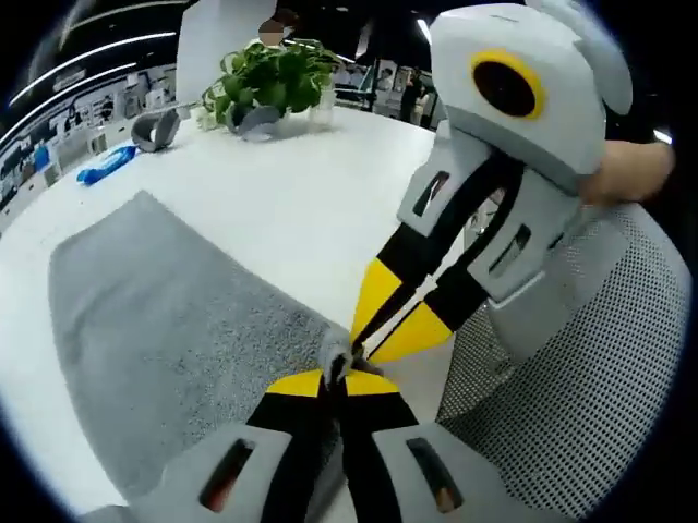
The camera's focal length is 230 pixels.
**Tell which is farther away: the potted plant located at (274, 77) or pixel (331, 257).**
That would be the potted plant located at (274, 77).

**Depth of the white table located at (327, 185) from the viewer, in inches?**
12.4 in.

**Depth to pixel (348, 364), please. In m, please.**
About 0.102 m from the camera.

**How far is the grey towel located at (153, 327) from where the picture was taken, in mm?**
It's about 109 mm away.

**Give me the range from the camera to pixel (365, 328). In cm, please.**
Estimated at 12.1 cm.

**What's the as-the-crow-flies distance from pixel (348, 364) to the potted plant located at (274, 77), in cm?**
Roughly 62.5 cm in a straight line.

